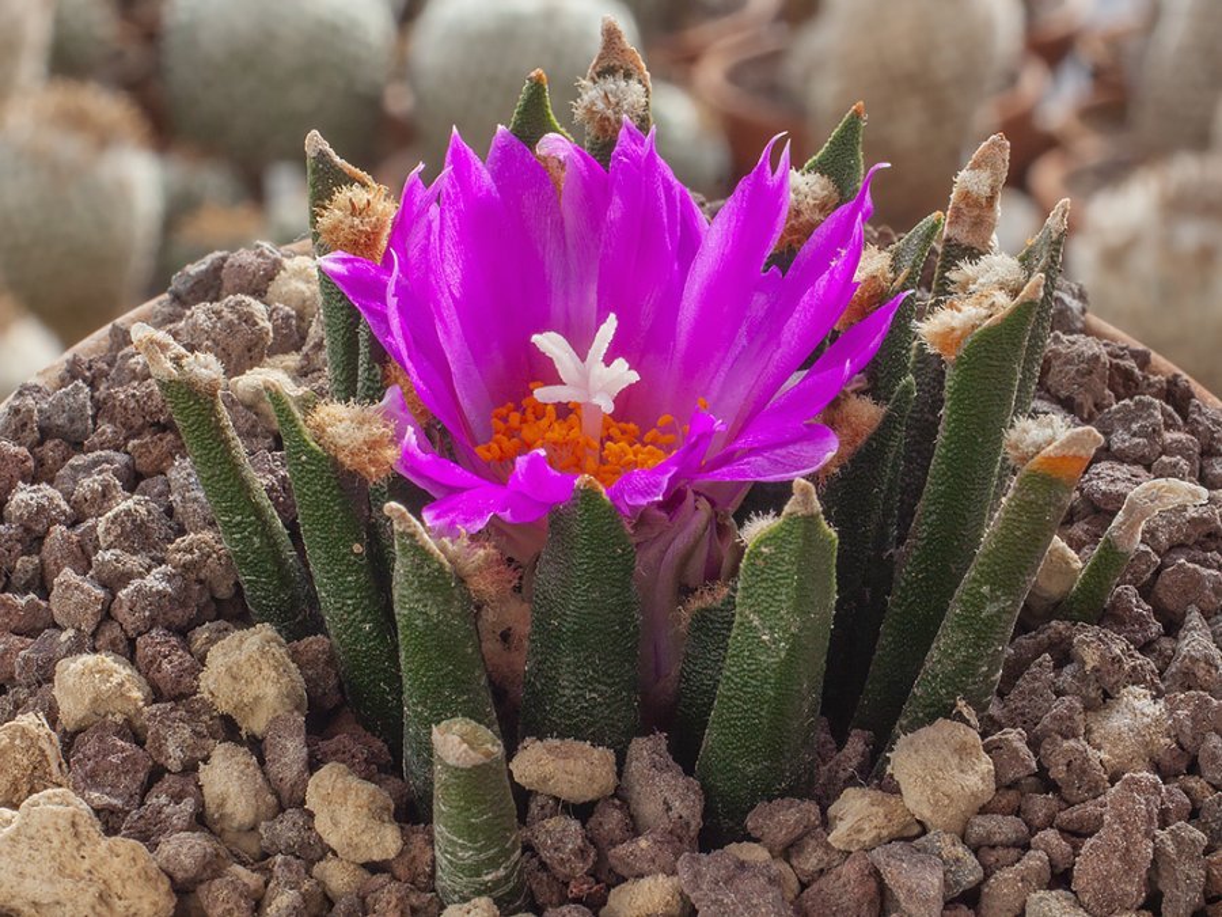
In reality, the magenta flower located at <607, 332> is 0.04 meters wide.
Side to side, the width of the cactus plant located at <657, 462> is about 0.07 meters.
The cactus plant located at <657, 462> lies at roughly 0.18 meters from the camera.
